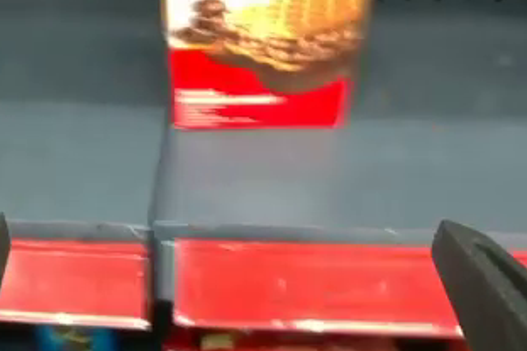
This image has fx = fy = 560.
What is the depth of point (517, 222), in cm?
27.3
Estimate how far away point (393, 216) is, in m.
0.276
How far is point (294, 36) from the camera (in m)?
0.303
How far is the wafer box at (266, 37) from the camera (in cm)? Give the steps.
Physical span ~ 10.7 cm
Edges: (168, 37), (363, 37)
Span in the image = 363 - 168 = 195 px
Depth = focal length * physical span / span in the image = 560 * 10.7 / 195 = 30.7 cm
